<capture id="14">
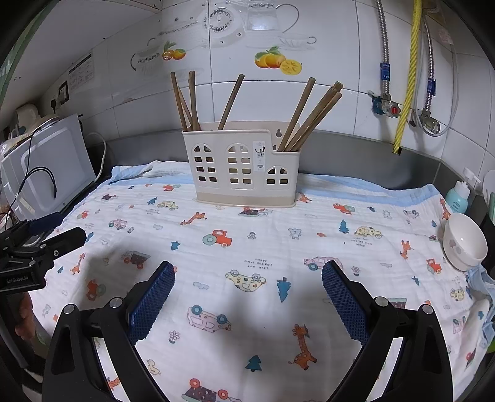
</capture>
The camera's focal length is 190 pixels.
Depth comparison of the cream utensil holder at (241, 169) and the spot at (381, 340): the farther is the cream utensil holder at (241, 169).
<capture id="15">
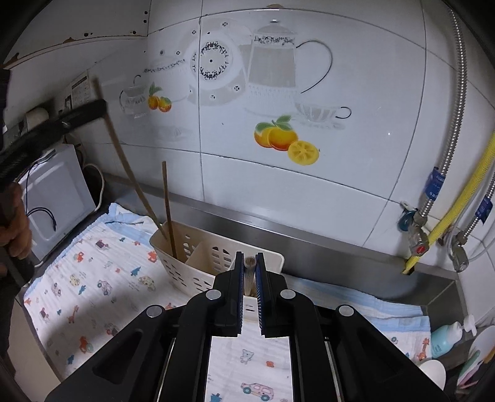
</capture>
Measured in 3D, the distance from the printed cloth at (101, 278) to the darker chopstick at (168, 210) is 27.1 cm.
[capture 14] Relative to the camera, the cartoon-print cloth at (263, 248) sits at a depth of 27.0 cm.
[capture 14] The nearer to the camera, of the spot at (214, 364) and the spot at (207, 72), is the spot at (214, 364).
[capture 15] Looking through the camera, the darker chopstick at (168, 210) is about 28.7 cm away.
